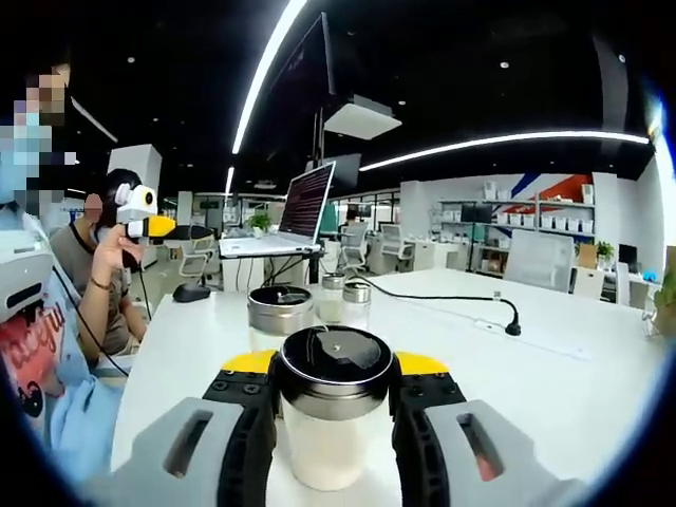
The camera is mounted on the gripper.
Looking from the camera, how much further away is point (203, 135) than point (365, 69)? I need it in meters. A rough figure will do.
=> 1.4 metres farther.
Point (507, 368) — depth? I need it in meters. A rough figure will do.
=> 0.2 metres.
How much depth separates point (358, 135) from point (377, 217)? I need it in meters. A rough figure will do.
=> Point (377, 217) is 2.4 metres farther back.
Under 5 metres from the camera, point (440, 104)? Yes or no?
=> yes
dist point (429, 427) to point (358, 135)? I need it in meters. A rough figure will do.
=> 3.9 metres
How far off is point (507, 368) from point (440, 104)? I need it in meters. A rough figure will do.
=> Approximately 3.4 metres.
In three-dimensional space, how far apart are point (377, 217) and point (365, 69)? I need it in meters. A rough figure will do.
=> I'd say 4.1 metres.
